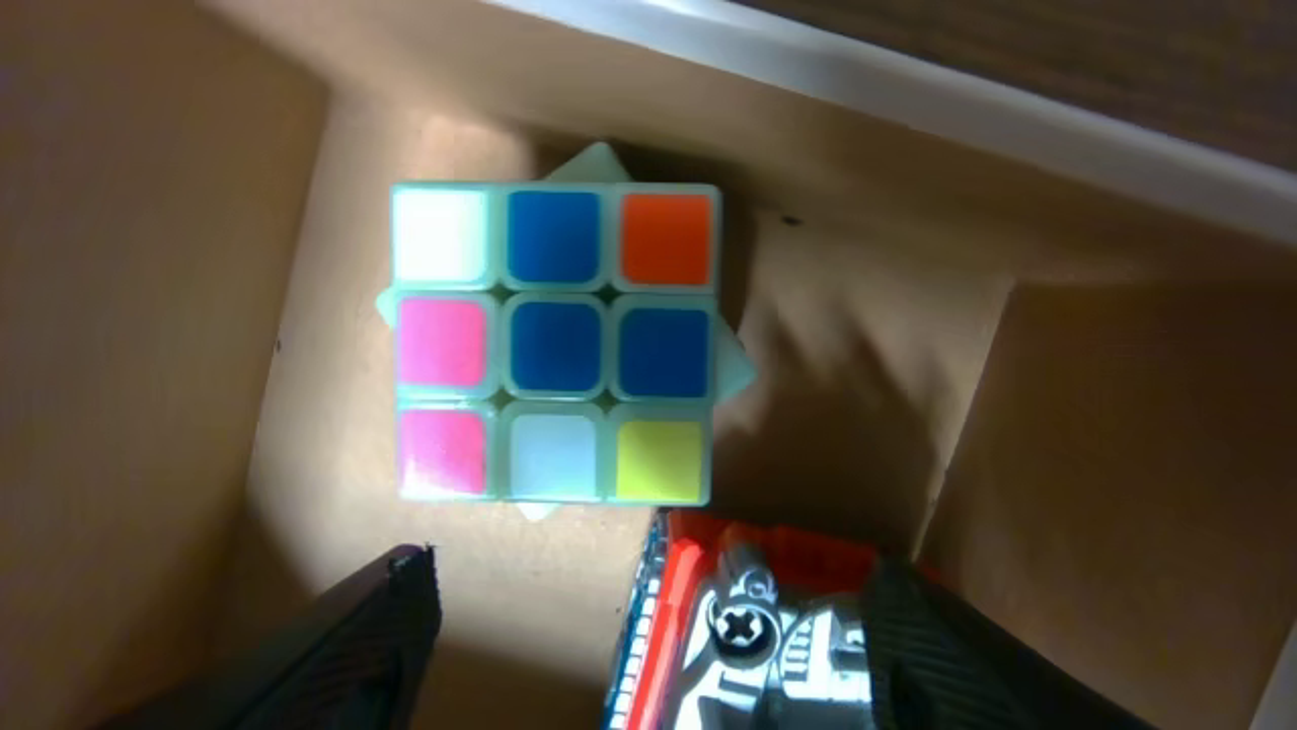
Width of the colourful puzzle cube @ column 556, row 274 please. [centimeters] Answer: 5.6
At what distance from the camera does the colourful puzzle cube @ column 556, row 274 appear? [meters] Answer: 0.114
